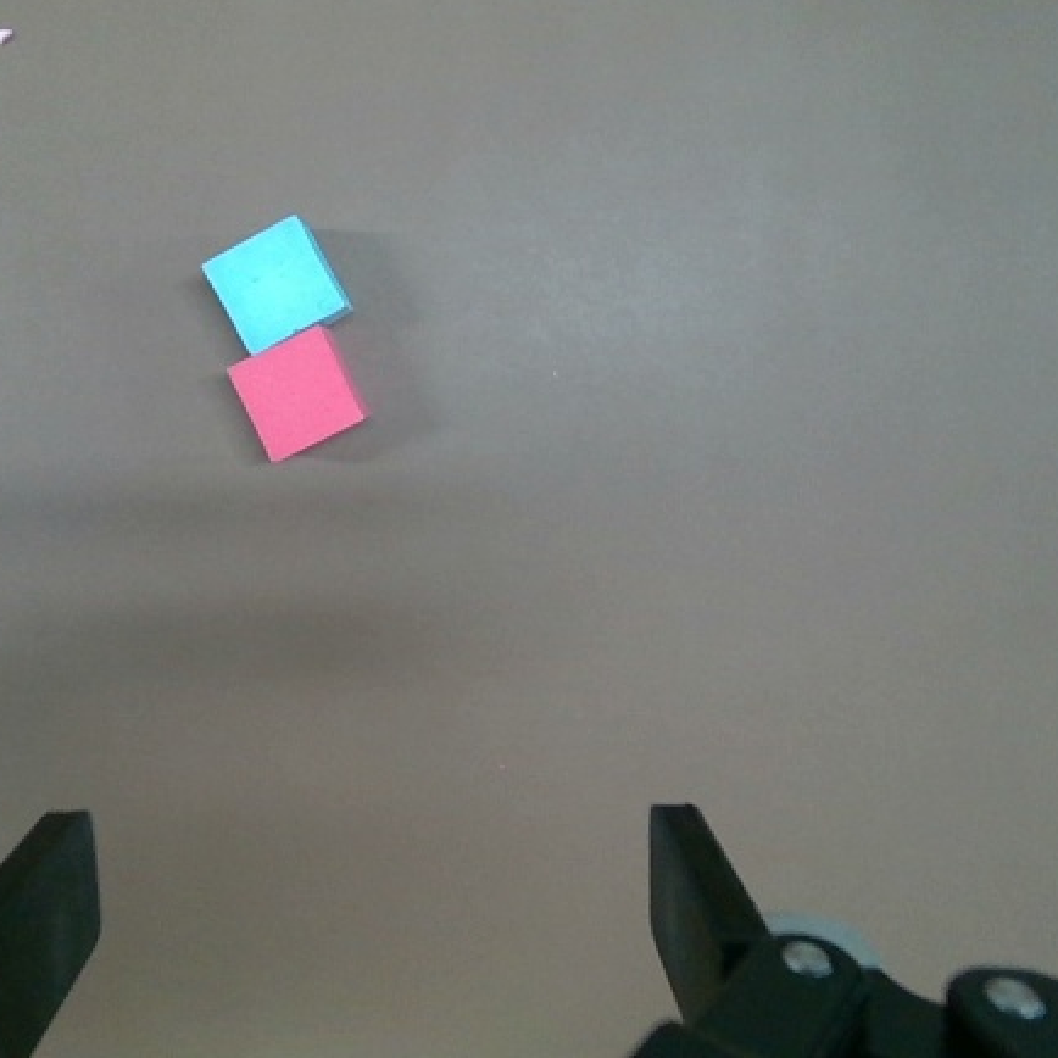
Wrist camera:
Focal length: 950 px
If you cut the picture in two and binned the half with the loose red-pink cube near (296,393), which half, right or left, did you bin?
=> Left.
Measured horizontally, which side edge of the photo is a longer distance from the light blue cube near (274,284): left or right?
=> Right.
